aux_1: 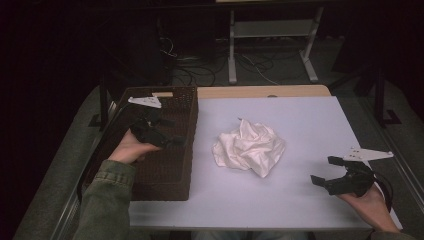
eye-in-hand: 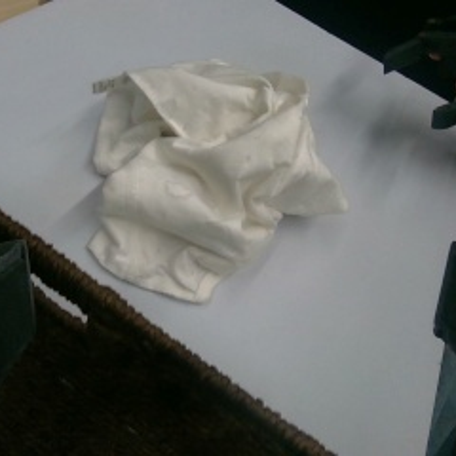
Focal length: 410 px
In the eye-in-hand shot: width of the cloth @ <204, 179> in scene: 0.18m.
